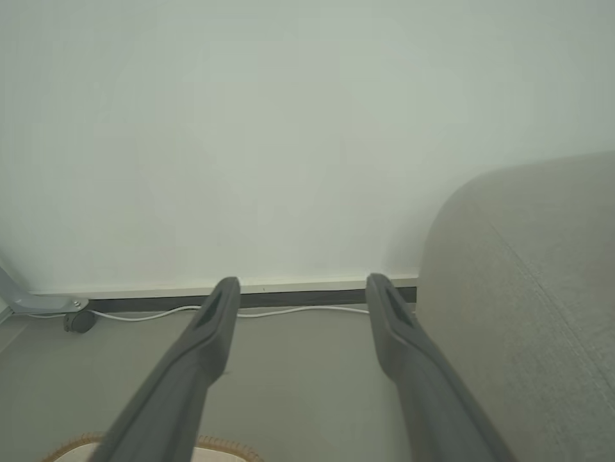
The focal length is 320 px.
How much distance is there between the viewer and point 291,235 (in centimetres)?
61.3

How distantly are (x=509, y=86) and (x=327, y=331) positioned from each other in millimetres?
496

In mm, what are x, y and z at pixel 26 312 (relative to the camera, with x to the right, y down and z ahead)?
(-677, 194, 708)

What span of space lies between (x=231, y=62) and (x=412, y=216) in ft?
1.243

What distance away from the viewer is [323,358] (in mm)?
570

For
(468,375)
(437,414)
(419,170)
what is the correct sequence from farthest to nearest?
(419,170) > (468,375) > (437,414)

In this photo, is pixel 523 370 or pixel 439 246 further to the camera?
pixel 439 246

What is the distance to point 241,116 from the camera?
500mm

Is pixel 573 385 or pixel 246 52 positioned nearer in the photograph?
pixel 573 385

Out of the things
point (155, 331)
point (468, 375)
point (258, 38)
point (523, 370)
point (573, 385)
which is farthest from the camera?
point (155, 331)

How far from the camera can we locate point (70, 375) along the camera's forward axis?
0.602m

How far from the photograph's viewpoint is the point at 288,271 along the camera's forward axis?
66.3 cm

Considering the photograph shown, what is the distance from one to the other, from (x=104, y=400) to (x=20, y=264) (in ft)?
1.390

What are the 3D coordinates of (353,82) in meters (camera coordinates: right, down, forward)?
(0.062, -0.208, 0.464)

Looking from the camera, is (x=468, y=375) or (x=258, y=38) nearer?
(x=468, y=375)

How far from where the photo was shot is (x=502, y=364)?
217mm

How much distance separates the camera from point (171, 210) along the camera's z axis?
60.1cm

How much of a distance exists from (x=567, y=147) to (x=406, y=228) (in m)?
0.262

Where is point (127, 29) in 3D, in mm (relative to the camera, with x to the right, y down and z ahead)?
(-253, -281, 448)

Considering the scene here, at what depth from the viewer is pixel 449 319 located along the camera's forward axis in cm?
32.4

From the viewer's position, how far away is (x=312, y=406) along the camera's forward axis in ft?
1.607

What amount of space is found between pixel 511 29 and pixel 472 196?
0.238 metres

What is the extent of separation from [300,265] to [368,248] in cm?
14.2
